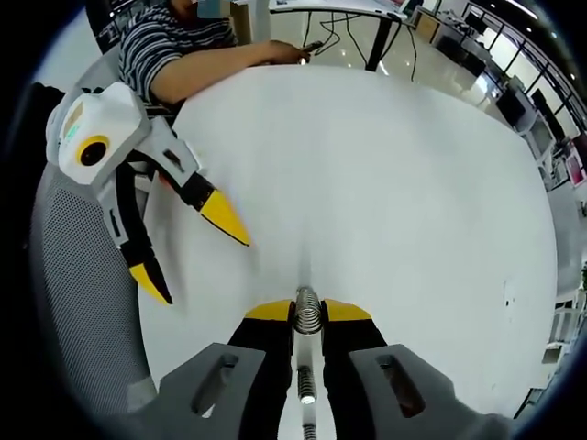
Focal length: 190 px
Input: What depth does the camera see the spring at (309, 311) at? Report lengths in m. Format: JSON
Output: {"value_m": 0.103}
Input: Tell me how far into the scene the surface at (241, 289) sits, measured from the camera. Report lengths in m. Format: JSON
Output: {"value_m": 0.180}
Input: Can you tell how much farther the camera is from the surface at (354, 144) than from the surface at (415, 333)? Report lengths in m. Format: JSON
Output: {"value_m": 0.072}
